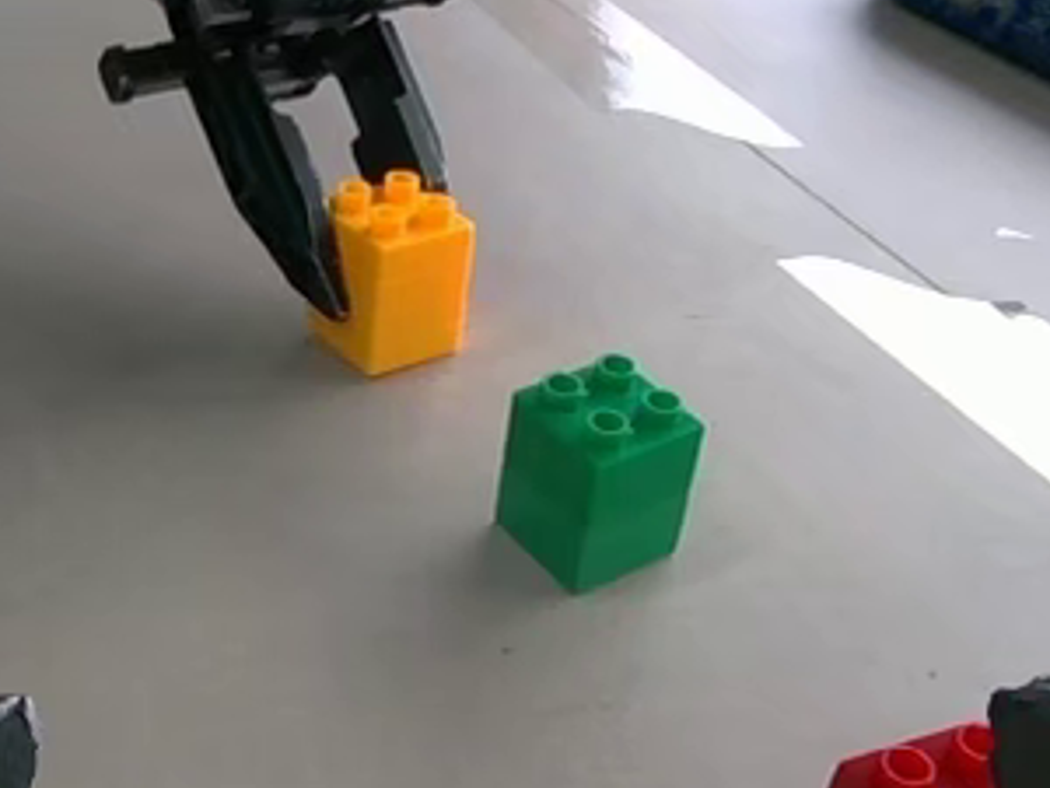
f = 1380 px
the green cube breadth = 38mm
